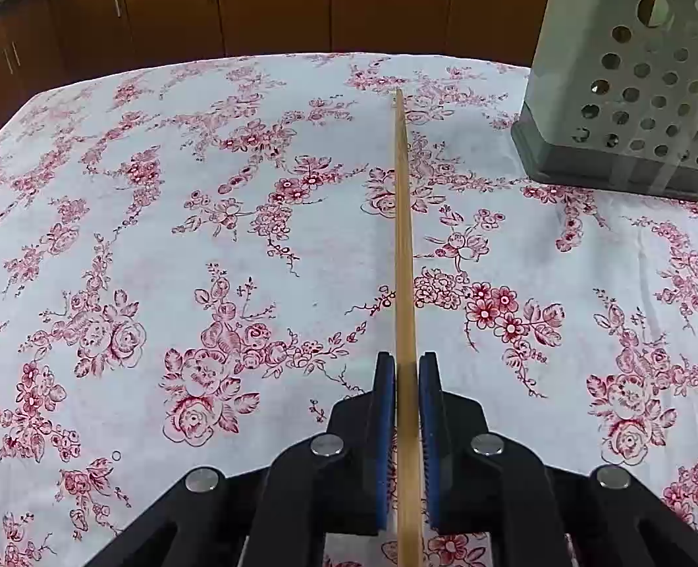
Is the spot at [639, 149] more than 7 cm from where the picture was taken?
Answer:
yes
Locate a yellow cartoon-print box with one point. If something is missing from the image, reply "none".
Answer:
none
